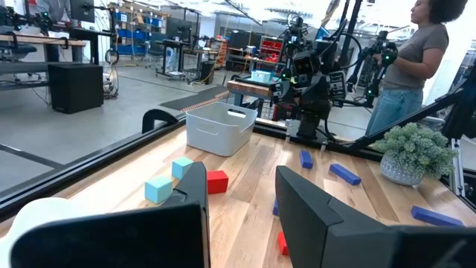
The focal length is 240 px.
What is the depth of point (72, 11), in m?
2.690
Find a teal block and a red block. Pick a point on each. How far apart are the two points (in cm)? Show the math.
Teal block: pixel (182, 163), depth ≈ 44.2 cm
Red block: pixel (217, 178), depth ≈ 41.6 cm
Offset across the image ≈ 7.0 cm
Depth offset = 44.2 - 41.6 = 2.6 cm
Distance = √(offset across the image² + depth offset²) = √(7.0² + 2.6²) = 7.5 cm
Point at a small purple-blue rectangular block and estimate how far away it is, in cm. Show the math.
Position in the image: (351, 178)
Opposite edges: (331, 165), (359, 183)
Apparent size = √((359 - 331)² + (183 - 165)²) = 33 px
Real size ≈ 7.4 cm
Distance from the camera = focal length × real size / apparent size = 240 × 7.4 / 33 = 53.8 cm
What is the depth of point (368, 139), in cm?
69.5
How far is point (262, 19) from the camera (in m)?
4.005
